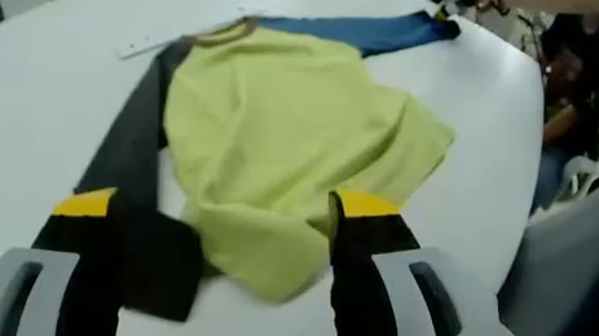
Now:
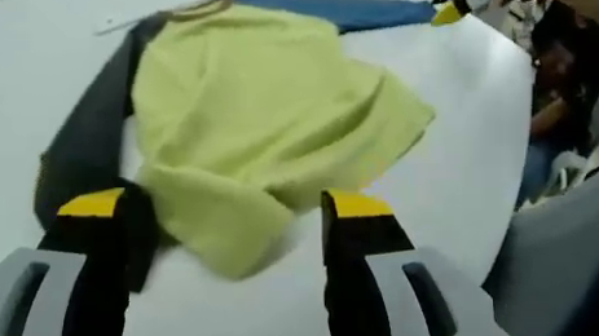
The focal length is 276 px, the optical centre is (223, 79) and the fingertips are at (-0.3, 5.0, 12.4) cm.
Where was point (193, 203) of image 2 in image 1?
[237, 237]
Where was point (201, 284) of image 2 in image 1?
[242, 311]
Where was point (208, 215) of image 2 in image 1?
[251, 247]
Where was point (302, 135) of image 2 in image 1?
[335, 164]
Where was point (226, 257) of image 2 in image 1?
[267, 284]
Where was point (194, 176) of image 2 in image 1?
[240, 213]
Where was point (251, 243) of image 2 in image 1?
[291, 271]
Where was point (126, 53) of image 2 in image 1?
[155, 81]
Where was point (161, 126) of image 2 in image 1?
[197, 159]
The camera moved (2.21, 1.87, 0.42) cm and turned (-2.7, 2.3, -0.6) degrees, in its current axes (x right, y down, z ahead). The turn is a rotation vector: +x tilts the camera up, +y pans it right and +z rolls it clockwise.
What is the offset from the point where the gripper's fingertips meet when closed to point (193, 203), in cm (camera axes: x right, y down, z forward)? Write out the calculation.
In image 1: (237, 237)
Lens distortion: too large to triangulate
Depth ≈ 16.4 cm
Right of the camera ≈ -2.0 cm
Down from the camera ≈ 8.0 cm
Offset = (right, down, depth) - fingertips = (-2.0, 8.0, 16.4) - (-0.3, 5.0, 12.4) = (-1.7, 3.0, 4.0) cm
Is that point where the fingertips would close? no
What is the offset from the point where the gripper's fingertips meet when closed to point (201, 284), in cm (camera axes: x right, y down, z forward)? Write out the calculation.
In image 1: (242, 311)
Lens distortion: too large to triangulate
Depth ≈ 14.6 cm
Right of the camera ≈ -1.5 cm
Down from the camera ≈ 13.8 cm
Offset = (right, down, depth) - fingertips = (-1.5, 13.8, 14.6) - (-0.3, 5.0, 12.4) = (-1.2, 8.8, 2.2) cm
Is that point where the fingertips would close? no
